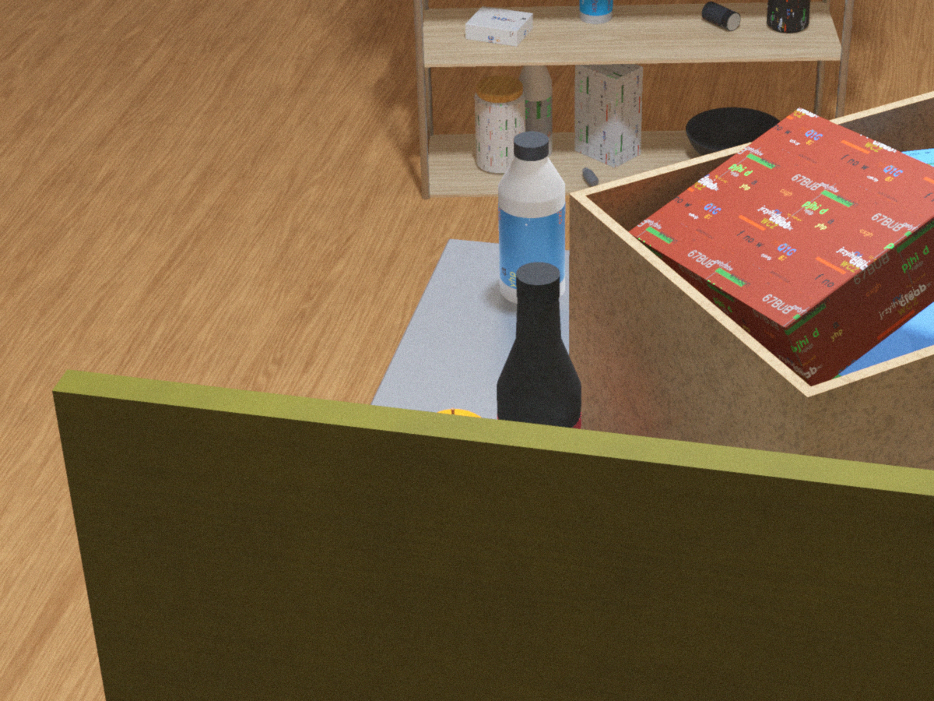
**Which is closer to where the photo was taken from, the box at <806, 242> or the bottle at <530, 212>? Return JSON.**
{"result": "box"}

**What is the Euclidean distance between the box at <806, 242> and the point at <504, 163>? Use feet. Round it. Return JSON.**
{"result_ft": 7}

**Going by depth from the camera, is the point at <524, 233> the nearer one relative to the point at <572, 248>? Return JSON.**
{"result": false}

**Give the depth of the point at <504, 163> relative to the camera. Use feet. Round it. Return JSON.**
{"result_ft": 11}

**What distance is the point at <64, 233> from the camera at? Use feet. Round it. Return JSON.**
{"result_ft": 11}

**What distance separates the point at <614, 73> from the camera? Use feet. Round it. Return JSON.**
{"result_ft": 11}

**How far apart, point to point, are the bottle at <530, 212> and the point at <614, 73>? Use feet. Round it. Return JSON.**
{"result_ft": 6}

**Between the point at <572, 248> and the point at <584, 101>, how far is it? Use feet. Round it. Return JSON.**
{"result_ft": 6}

